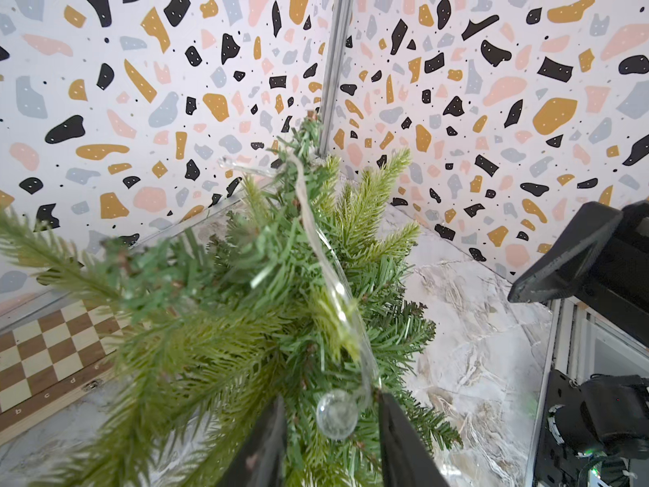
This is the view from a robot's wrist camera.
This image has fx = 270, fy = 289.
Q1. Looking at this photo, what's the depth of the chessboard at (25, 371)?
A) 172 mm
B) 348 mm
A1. B

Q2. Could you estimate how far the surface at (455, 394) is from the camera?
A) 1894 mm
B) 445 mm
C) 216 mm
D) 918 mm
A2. B

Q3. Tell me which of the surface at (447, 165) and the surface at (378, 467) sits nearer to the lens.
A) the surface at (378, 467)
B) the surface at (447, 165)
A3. A

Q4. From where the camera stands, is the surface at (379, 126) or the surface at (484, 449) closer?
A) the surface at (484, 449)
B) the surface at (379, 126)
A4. A

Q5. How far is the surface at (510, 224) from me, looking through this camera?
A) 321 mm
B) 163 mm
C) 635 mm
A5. C

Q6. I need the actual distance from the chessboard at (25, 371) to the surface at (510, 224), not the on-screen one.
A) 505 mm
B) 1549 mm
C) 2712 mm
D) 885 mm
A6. D

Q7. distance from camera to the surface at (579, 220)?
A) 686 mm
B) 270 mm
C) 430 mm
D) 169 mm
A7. D

